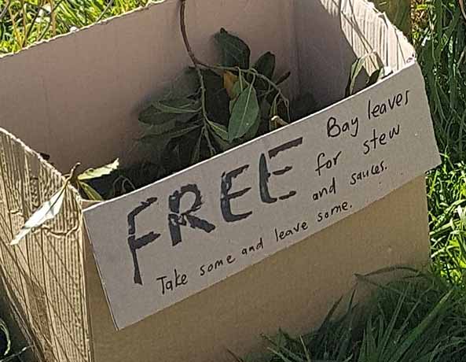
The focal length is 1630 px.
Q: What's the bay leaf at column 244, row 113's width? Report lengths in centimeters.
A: 3.6 cm
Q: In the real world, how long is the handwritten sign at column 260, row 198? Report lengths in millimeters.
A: 445 mm
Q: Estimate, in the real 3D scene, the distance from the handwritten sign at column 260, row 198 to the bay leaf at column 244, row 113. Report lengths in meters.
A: 0.245 m
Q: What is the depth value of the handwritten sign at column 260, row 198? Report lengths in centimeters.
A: 200.1 cm
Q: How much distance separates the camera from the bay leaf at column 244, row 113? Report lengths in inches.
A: 87.3 in
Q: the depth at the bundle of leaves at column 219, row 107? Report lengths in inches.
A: 92.3 in
